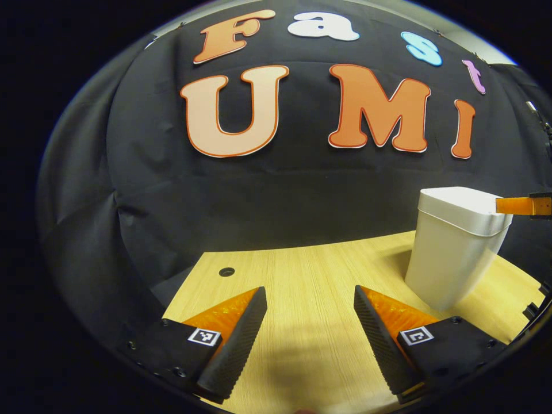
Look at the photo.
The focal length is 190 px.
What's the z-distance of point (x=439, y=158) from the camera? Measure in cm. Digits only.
43.2
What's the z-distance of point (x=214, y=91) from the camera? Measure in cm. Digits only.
43.1
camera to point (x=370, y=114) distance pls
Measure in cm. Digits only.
44.2
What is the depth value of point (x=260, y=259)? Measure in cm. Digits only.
62.9
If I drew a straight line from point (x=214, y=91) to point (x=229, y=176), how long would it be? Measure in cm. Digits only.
31.2
